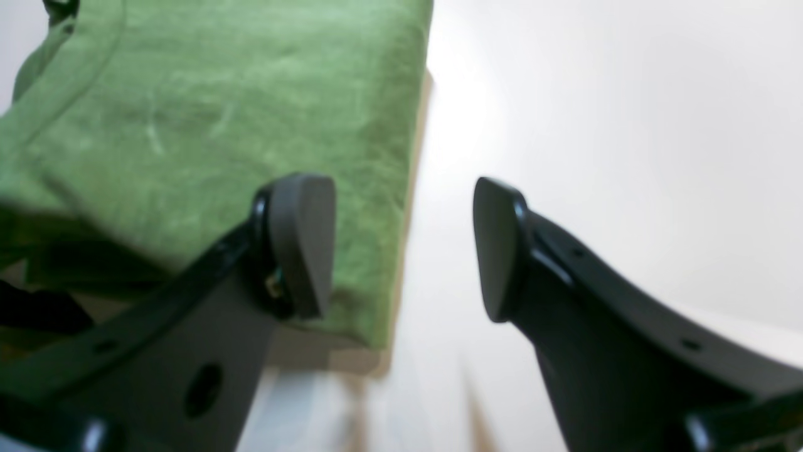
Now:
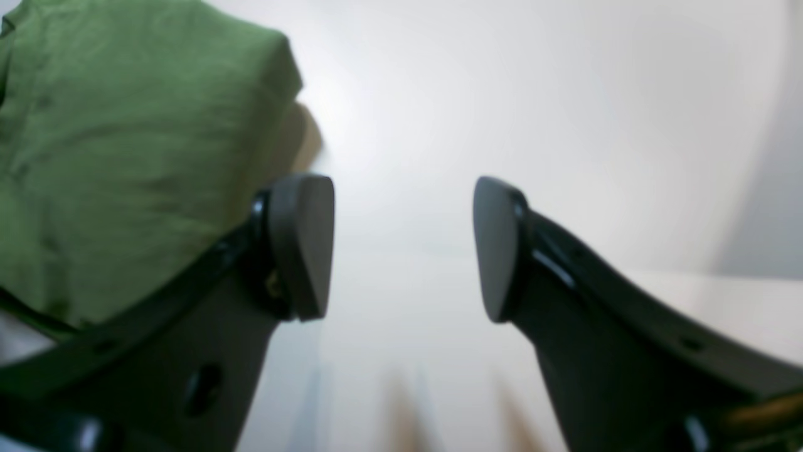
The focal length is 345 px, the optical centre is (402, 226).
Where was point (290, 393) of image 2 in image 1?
[408, 396]
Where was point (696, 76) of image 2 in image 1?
out of view
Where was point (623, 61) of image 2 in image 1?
out of view
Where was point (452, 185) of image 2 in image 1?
[605, 205]
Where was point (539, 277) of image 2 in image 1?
on the gripper
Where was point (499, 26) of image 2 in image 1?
[677, 34]
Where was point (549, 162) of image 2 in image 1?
[718, 197]
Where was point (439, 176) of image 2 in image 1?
[591, 193]
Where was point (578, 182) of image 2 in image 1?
[747, 225]
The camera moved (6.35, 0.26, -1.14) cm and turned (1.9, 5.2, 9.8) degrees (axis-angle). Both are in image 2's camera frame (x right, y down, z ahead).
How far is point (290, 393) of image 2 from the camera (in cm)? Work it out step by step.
Same point in image 1: (408, 396)
Lens distortion: small
Corrected for the turn = (408, 396) rotated by (-1.9, -5.2, -9.8) degrees = (407, 409)
Parallax in x = 407 - 290 = 117 px
Pixels from centre = 407 - 402 = 5 px
Depth = (focal length · move right - pixels from centre · move ahead) / parallax = (345 · 6.35 - 5 · (-1.14)) / 117 = (2190.75 - (-5.7)) / 117 = 2196.45 / 117 = 18.8 cm
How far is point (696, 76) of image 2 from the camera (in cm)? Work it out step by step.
Same point in image 1: out of view, so can't triangulate
Estimated depth ≈ 24.9 cm
